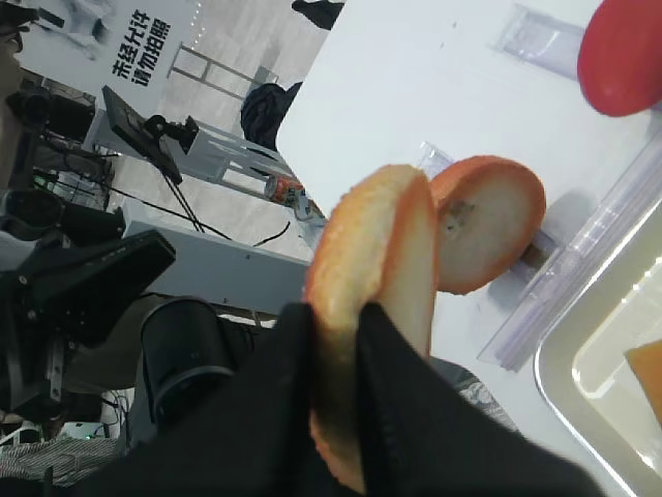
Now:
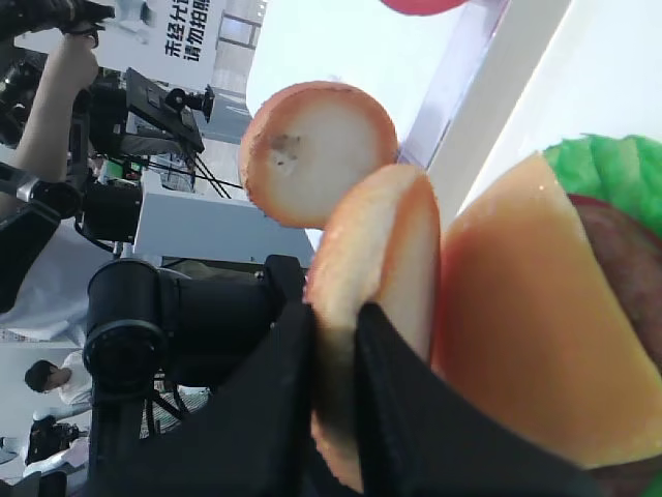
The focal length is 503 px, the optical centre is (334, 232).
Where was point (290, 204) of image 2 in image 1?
[442, 267]
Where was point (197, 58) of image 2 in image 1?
[145, 83]
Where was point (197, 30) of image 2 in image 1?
[150, 56]
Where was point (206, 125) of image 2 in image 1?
[181, 157]
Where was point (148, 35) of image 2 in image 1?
[97, 52]
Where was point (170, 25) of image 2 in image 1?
[123, 46]
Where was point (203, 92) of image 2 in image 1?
[183, 123]
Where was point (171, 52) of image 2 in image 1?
[119, 72]
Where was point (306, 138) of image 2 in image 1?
[477, 207]
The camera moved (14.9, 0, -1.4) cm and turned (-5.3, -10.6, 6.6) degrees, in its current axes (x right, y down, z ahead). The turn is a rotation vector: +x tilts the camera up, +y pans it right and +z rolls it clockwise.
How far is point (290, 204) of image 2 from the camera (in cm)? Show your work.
Match in image 1: (442, 267)
Lens distortion: small
Corrected for the turn = (442, 267) rotated by (5.3, 10.6, -6.6) degrees = (545, 202)
Disparity in x = 545 − 290 = 255 px
Pixels from centre = 545 − 334 = 211 px
Depth = (focal length × move right − pixels from centre × move ahead) / disparity = (503 × 14.9 − 211 × (-1.4)) / 255 = (7494.7 − (-295.4)) / 255 = 7790.1 / 255 = 30.5 cm
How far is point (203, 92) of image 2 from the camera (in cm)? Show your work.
Match in image 1: (183, 123)
Lens distortion: small
Corrected for the turn = (183, 123) rotated by (5.3, 10.6, -6.6) degrees = (264, 91)
Disparity in x = 264 − 203 = 61 px
Pixels from centre = 264 − 334 = -70 px
Depth = (focal length × move right − pixels from centre × move ahead) / disparity = (503 × 14.9 − (-70) × (-1.4)) / 61 = (7494.7 − 98) / 61 = 7396.7 / 61 = 121.3 cm
